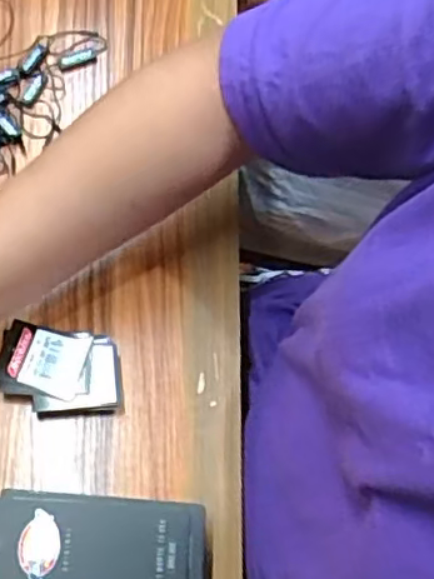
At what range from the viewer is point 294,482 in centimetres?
39.3

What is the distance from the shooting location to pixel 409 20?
0.975 feet

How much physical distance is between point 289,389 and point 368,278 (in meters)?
0.13

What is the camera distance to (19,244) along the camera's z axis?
1.180 ft

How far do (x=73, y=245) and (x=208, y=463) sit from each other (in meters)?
0.15

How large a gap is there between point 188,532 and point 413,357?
161 millimetres

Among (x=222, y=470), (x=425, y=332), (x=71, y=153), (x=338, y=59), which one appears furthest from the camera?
(x=222, y=470)

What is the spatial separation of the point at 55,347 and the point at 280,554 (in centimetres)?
17.4

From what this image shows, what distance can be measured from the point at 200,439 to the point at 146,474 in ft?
0.13

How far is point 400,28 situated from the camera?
30.0 centimetres

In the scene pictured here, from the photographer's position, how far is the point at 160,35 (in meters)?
0.54

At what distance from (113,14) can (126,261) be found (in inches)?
8.11

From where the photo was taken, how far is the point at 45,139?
49.7cm

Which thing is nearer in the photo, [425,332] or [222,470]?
[425,332]

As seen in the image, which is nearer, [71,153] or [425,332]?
[425,332]

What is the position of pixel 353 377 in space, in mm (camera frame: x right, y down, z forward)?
(58, 38, 317)

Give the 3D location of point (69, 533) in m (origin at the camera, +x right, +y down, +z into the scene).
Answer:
(-0.077, 0.127, 0.367)

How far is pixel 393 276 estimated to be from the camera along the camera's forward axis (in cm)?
30.4

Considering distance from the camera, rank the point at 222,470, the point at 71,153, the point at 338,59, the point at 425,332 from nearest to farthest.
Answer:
the point at 425,332 < the point at 338,59 < the point at 71,153 < the point at 222,470

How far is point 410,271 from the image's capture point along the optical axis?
295mm

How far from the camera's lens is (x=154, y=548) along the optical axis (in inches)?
14.58

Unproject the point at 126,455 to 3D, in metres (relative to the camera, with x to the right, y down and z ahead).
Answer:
(-0.054, 0.100, 0.424)

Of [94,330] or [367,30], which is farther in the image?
[94,330]
